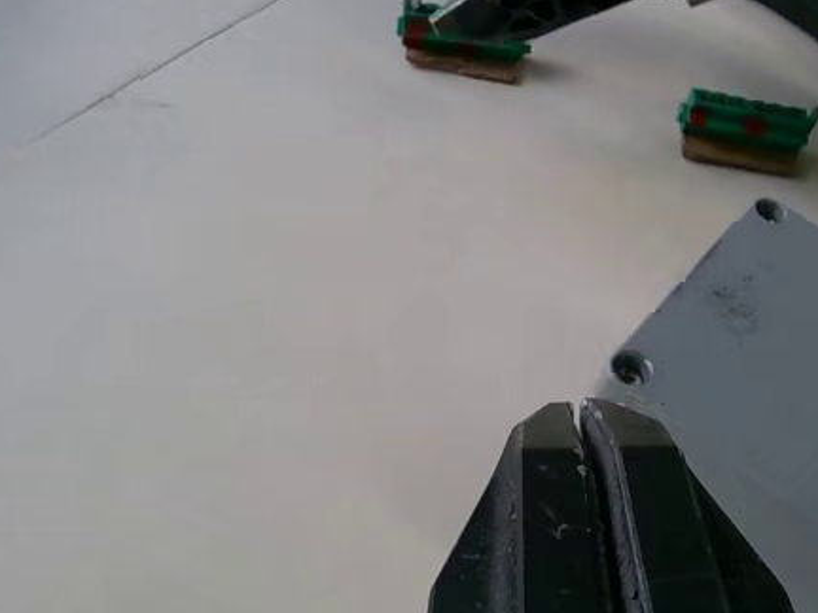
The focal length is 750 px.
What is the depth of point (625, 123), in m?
0.27
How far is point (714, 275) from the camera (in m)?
0.16
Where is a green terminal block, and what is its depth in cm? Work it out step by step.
Position in the image: (733, 131)
Edges: (679, 121), (806, 142)
Apparent size = sqrt((806 - 679)^2 + (142 - 121)^2) = 129 px
Physical size: about 4.7 cm
Distance = focal length * physical size / apparent size = 750 * 4.7 / 129 = 27.3 cm
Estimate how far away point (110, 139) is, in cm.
22.8
